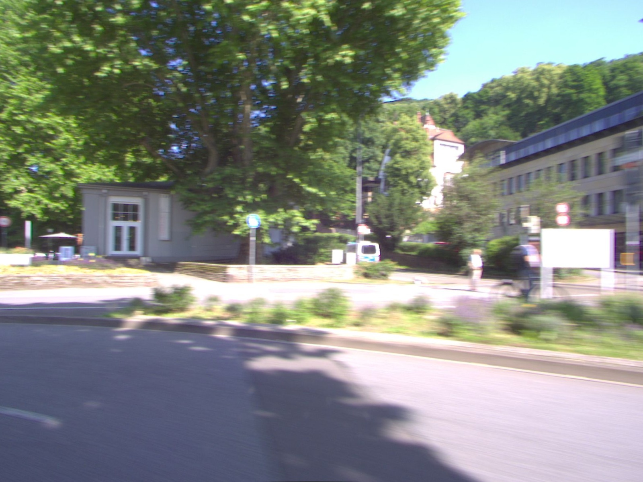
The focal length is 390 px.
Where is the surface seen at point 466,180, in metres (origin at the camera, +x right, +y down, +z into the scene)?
(11.48, -4.62, 31.65)

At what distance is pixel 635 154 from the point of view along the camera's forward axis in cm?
975

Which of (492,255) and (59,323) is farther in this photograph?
(492,255)

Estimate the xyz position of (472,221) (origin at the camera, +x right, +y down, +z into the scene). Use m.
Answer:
(12.03, -1.45, 31.89)

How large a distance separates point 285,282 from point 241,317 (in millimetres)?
10362

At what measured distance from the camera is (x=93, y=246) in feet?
81.7

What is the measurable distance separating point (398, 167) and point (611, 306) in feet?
212

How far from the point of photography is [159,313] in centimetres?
847

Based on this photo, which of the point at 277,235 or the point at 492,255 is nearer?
the point at 492,255

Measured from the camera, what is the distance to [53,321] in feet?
26.2

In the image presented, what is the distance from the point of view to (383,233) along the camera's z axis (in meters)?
42.0

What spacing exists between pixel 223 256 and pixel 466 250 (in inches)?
719

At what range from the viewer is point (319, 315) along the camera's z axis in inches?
322

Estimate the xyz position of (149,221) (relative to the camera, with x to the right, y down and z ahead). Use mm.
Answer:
(-11893, -1286, 26892)

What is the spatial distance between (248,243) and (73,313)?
16612mm

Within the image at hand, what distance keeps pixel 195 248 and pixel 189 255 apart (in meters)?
0.57

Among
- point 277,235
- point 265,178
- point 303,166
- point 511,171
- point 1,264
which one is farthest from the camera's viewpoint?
point 511,171

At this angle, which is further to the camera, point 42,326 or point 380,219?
point 380,219

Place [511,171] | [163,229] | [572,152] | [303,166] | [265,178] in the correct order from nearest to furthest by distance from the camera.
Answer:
1. [303,166]
2. [265,178]
3. [163,229]
4. [572,152]
5. [511,171]

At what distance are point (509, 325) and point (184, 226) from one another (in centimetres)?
2421

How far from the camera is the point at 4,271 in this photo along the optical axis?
47.0ft

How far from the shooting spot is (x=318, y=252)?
26.0 meters

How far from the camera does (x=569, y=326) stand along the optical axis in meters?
6.03
